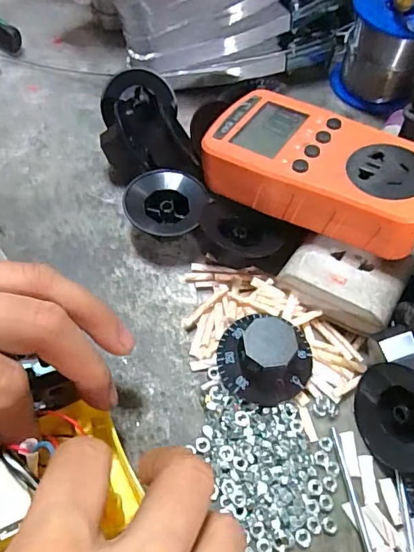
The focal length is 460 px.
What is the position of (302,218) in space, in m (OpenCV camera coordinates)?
(0.053, -0.031, 0.253)

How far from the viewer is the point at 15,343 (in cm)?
16.9

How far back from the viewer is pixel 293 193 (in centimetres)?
24.2

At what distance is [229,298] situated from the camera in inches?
9.99

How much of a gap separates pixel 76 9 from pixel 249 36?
0.532 ft

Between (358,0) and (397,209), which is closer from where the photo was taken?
(397,209)

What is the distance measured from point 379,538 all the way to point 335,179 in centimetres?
17.2

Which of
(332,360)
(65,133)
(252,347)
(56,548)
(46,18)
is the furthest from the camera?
(46,18)

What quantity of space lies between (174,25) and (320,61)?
0.123 metres

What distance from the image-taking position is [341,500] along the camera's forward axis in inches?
8.11

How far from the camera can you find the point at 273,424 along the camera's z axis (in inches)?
8.62

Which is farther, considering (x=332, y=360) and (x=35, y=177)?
(x=35, y=177)

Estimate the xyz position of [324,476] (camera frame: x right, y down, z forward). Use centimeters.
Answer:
(5.6, 9.5, 21.1)

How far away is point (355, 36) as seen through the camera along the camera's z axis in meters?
0.356

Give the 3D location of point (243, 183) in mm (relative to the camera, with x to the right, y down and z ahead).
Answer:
(21, -51, 257)

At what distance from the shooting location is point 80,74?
1.190 ft

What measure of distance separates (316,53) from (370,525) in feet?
1.099

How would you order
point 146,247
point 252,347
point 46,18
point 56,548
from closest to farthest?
point 56,548 < point 252,347 < point 146,247 < point 46,18

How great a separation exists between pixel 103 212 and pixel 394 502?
22.9 cm

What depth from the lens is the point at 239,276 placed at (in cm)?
26.7

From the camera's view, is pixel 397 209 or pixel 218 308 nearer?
pixel 397 209

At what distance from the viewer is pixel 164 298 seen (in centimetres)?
26.4

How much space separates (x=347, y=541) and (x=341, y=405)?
2.47 inches
